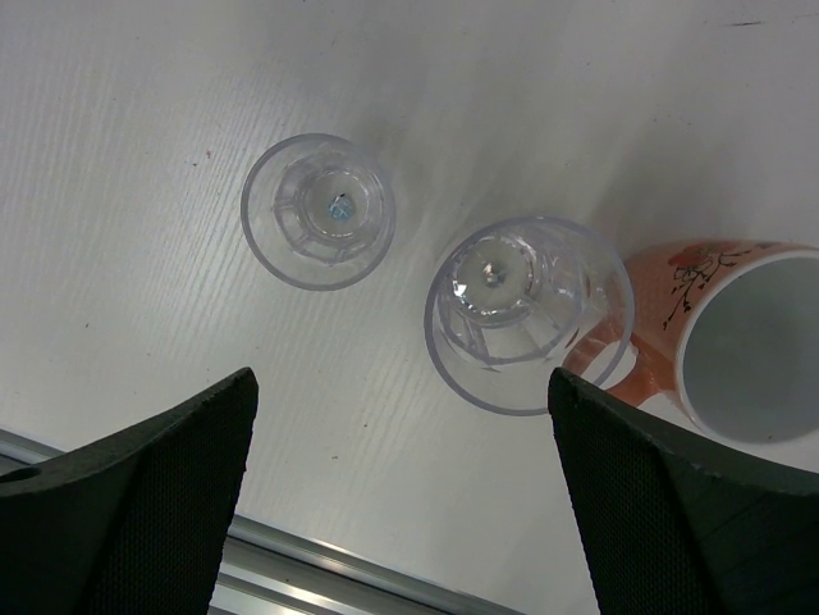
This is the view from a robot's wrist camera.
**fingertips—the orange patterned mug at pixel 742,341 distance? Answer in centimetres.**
around 19.8 centimetres

